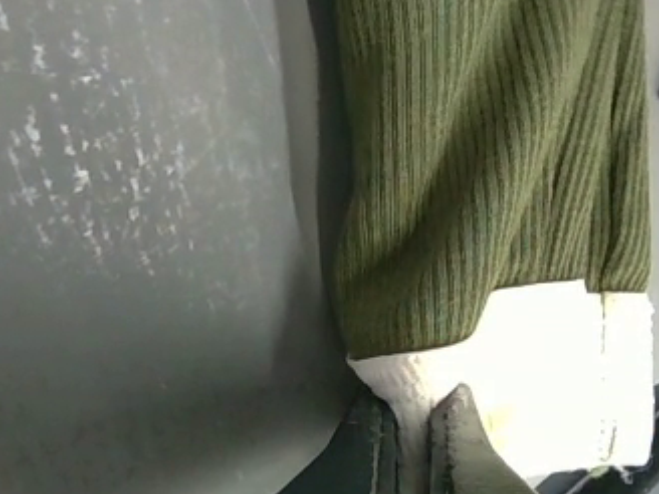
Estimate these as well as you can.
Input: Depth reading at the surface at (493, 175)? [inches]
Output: 5.1 inches.
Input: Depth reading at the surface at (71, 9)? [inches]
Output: 3.9 inches.
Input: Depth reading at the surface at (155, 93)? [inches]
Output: 4.3 inches.
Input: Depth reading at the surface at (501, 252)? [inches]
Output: 5.2 inches.
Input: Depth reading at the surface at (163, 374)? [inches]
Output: 4.7 inches.
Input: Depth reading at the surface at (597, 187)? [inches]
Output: 6.1 inches.
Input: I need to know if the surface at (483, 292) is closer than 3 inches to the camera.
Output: no
